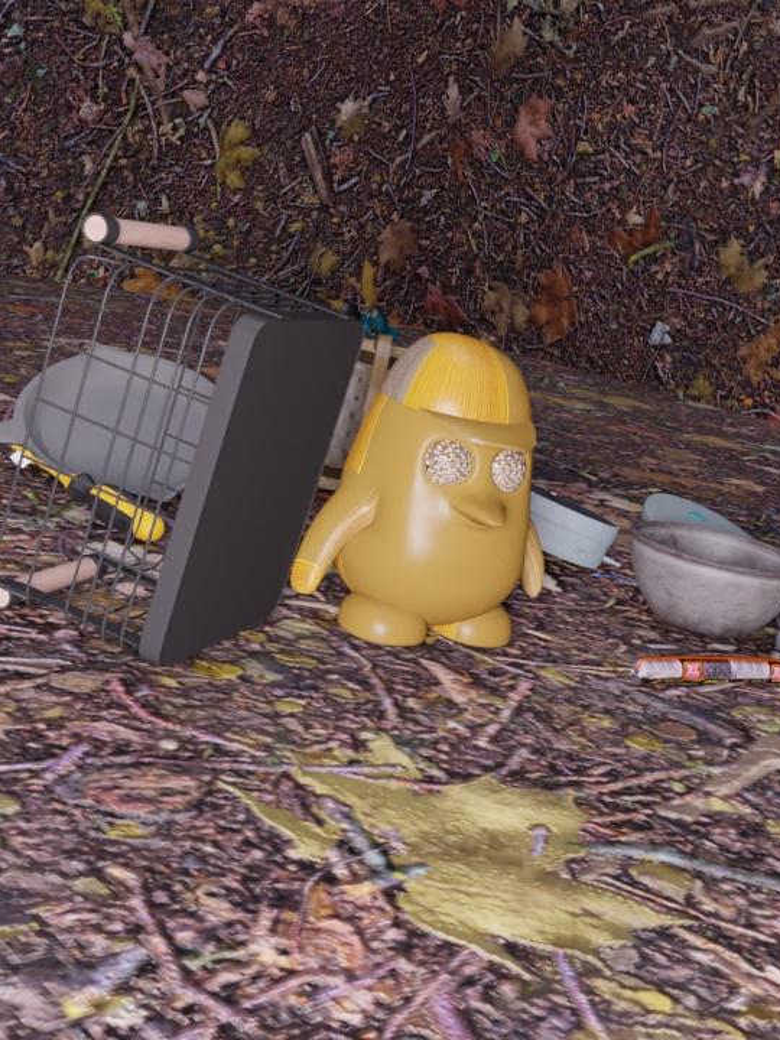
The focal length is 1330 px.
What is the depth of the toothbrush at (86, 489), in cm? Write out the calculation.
Opposite edges: (12, 445), (161, 536)
Actual span across the line of sight ≈ 13.8 cm
Span in pixels = √((161 - 12)² + (536 - 445)²) = 175 px
Distance = focal length · actual span / span in pixels = 1330 · 13.8 / 175 = 104.9 cm
